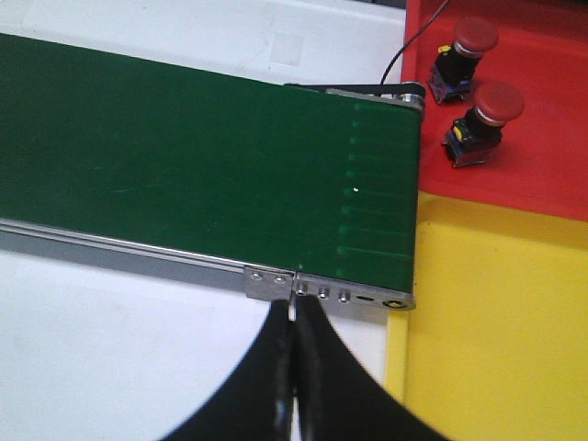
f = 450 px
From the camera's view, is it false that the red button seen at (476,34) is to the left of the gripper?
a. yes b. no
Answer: a. yes
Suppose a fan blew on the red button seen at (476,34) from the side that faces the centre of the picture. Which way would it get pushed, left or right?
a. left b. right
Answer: b. right
